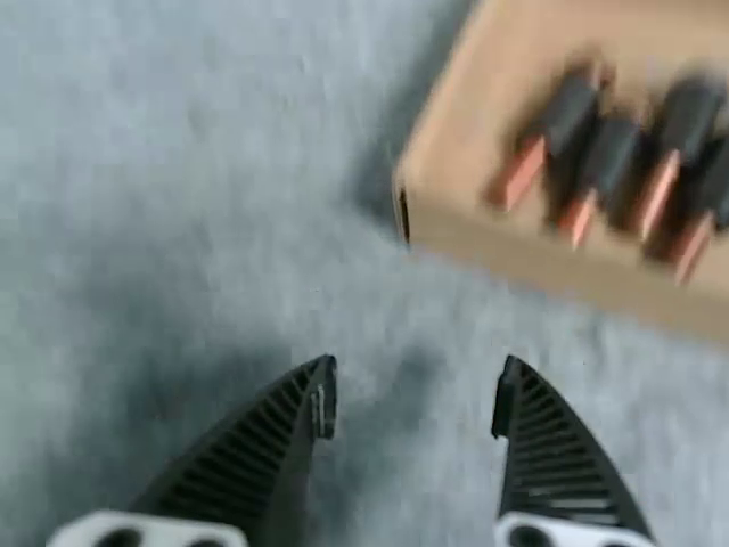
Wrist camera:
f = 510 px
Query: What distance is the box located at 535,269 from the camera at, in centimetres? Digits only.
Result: 15.3
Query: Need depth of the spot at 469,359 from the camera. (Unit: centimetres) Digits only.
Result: 15.6
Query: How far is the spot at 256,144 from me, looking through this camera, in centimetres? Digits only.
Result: 20.1
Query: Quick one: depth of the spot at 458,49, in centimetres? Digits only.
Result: 15.9
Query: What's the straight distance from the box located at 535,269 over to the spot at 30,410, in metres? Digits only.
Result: 0.162
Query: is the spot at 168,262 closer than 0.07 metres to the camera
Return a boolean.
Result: false
